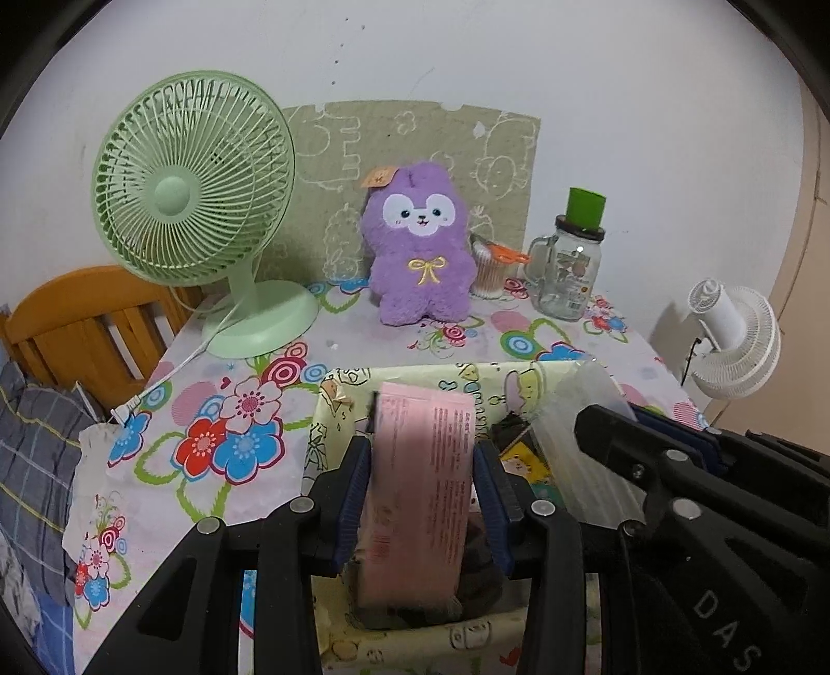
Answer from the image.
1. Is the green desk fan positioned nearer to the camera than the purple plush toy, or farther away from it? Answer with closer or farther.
closer
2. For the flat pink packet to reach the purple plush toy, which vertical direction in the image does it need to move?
up
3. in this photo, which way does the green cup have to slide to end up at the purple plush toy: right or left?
left
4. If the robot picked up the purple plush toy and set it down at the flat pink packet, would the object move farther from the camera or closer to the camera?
closer
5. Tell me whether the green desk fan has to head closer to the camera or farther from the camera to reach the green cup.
farther
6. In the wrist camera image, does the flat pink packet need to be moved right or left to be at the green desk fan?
left
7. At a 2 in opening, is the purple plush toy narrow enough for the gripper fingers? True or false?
False
